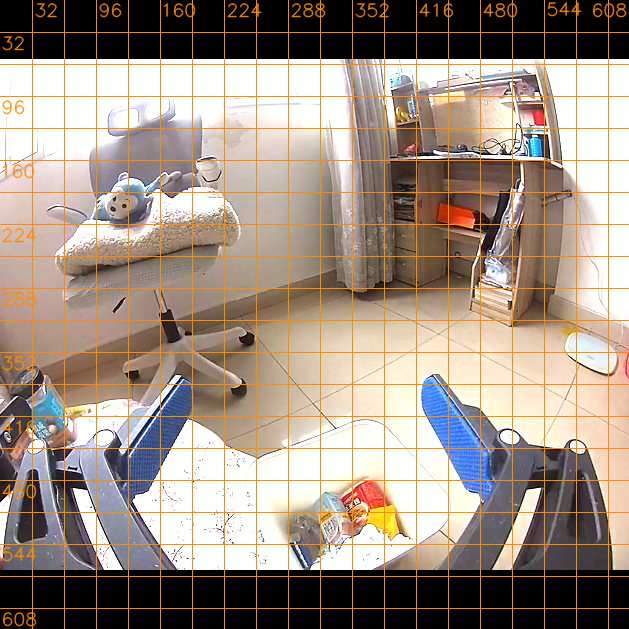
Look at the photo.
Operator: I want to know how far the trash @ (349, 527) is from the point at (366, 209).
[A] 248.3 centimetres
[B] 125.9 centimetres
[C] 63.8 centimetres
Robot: B
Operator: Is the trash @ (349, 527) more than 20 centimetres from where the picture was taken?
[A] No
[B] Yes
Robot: B
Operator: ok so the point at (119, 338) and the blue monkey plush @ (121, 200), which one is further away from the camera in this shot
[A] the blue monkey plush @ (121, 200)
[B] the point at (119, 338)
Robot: B
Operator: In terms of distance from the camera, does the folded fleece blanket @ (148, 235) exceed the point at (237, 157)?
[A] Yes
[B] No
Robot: B
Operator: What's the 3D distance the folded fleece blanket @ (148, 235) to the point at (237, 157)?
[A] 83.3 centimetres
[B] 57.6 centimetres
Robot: A
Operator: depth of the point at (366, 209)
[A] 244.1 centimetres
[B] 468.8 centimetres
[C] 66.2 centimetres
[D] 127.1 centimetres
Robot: D
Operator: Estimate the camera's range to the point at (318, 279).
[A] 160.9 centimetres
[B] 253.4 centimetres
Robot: A
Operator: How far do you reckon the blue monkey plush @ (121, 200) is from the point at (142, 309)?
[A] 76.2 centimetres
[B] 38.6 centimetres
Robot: A
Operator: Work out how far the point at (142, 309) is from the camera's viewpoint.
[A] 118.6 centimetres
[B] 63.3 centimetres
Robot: A
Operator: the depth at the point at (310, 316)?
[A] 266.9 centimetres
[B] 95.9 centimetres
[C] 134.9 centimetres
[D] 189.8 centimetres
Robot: C
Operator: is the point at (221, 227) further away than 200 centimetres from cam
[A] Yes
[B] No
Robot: B
